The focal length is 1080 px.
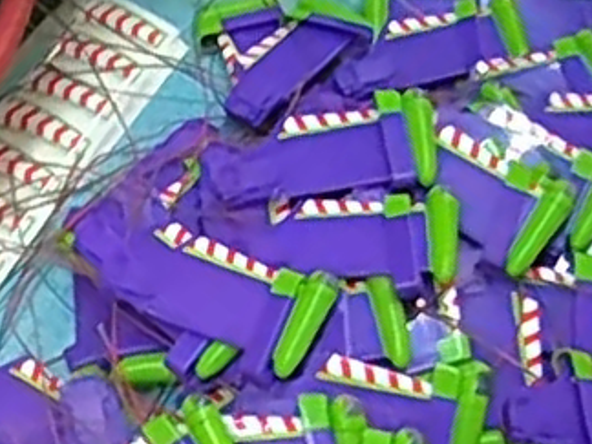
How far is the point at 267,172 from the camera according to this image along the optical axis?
0.457 metres

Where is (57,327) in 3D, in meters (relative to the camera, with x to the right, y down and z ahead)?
(-0.103, 0.046, 0.454)

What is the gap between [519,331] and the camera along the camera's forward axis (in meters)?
0.438

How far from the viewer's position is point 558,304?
0.442 metres

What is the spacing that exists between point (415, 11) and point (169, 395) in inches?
9.32

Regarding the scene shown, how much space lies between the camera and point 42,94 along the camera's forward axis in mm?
517

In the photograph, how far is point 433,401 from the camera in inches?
15.96

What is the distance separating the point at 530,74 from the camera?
20.22 inches

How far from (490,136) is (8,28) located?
206 mm

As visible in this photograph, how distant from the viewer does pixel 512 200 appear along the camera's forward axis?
444 millimetres

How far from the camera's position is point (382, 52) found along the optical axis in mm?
532

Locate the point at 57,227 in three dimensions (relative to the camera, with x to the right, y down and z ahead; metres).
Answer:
(-0.105, 0.003, 0.467)

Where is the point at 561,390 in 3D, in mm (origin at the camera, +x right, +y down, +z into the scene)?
(101, 65, 419)

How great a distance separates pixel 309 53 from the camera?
52.6cm
